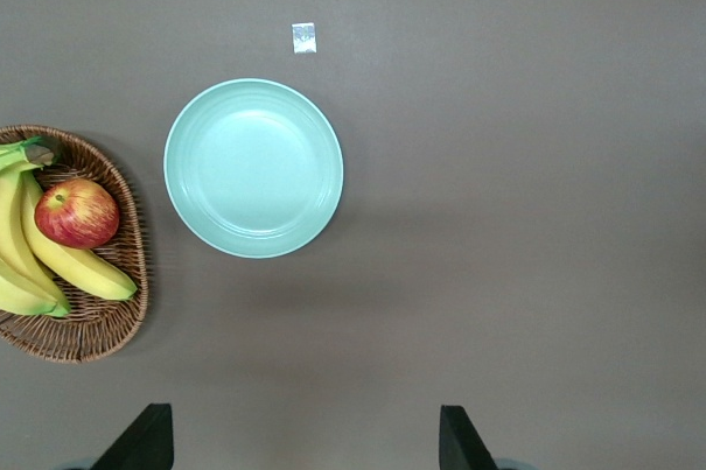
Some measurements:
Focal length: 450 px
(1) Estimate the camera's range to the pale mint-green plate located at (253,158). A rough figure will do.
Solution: 52 cm
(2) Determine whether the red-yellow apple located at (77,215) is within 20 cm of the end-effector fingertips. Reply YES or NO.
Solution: NO
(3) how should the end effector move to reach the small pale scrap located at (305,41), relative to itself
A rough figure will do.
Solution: Left 2 cm, up 25 cm, forward 35 cm
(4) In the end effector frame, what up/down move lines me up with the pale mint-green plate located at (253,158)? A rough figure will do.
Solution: Up 13 cm
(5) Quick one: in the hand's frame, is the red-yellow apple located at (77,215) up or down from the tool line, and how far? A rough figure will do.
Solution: Up 7 cm
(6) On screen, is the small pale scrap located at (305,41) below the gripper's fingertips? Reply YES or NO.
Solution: NO
